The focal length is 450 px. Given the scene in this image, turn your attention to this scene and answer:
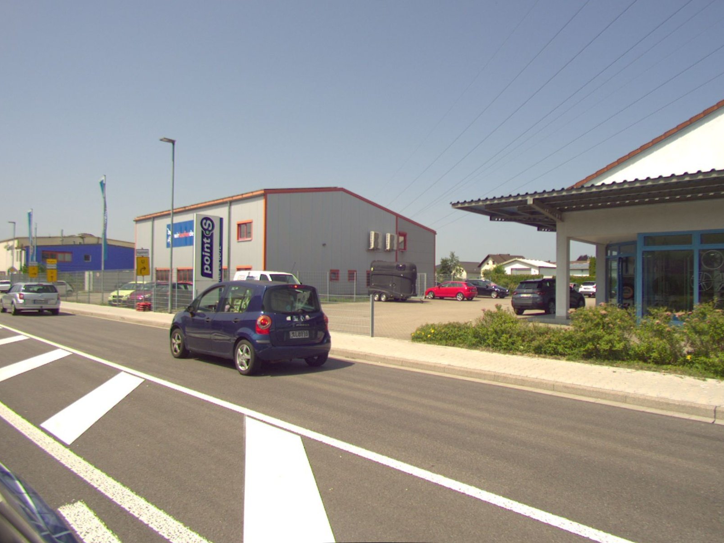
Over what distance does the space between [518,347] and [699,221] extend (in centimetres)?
701

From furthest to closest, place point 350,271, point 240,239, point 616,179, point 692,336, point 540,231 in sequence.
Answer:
1. point 350,271
2. point 240,239
3. point 540,231
4. point 616,179
5. point 692,336

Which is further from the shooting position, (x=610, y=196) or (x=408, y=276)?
(x=408, y=276)

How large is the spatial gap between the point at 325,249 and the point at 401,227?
31.8 ft

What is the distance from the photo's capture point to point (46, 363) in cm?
888

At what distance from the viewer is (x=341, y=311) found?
7.57 m

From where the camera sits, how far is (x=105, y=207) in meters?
29.5

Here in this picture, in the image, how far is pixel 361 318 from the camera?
23.7 ft

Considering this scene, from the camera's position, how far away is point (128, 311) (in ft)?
77.8

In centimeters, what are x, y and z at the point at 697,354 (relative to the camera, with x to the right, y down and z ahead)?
(577, 138, 751)

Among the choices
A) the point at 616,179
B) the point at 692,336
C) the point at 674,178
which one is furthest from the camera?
the point at 616,179

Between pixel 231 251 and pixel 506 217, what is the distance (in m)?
23.0

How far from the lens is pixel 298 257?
3277 cm

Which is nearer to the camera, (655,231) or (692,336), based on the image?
(692,336)

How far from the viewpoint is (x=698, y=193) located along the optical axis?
11107 mm

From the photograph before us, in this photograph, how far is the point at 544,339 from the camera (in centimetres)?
889

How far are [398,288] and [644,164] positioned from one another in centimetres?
1954

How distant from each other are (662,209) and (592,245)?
4.65m

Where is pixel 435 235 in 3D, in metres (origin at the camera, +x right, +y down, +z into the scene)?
(7.45, -3.49, 45.04)

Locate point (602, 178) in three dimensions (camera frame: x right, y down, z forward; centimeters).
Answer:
(737, -275, 1347)

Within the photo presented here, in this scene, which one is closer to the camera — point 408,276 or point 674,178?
point 674,178

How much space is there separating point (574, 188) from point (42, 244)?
301ft

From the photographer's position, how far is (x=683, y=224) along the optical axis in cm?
1200
